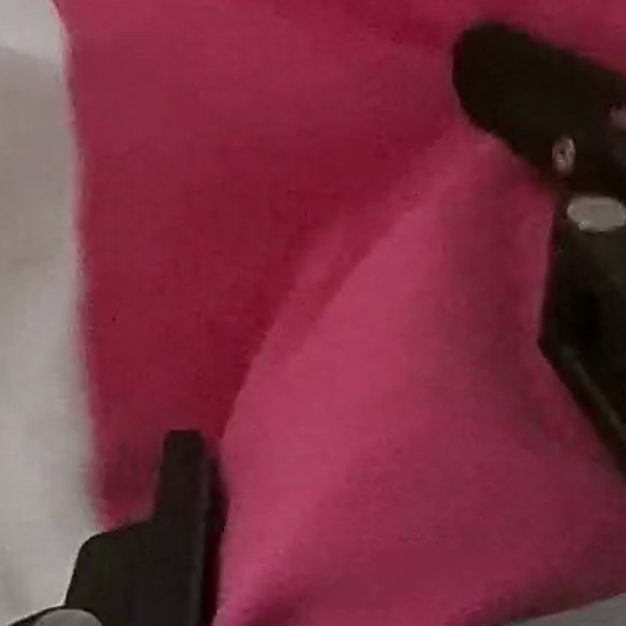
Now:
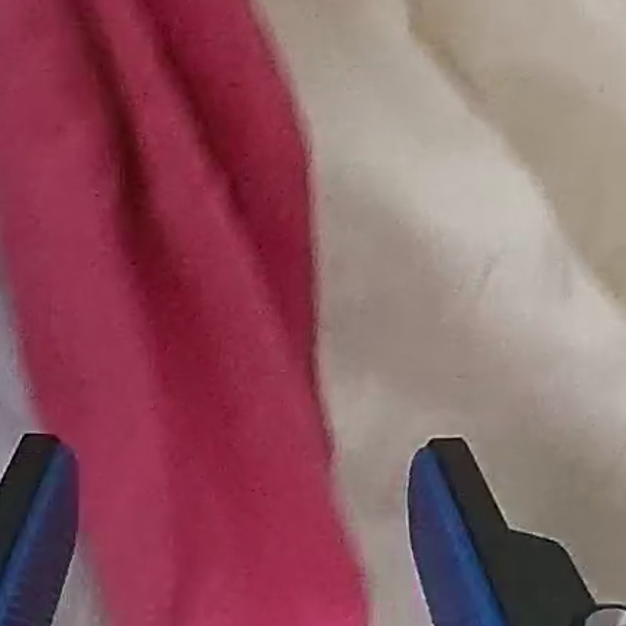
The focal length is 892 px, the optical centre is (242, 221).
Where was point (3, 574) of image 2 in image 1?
on the gripper
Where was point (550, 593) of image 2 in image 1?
on the gripper
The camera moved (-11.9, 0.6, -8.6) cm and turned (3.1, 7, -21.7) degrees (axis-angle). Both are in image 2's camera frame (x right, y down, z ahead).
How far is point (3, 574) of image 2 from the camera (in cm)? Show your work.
Same point in image 1: it moves with the camera, so can't triangulate
Estimated depth ≈ 8.5 cm
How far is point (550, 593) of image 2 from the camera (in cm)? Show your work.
Same point in image 1: it moves with the camera, so can't triangulate
Estimated depth ≈ 8.3 cm
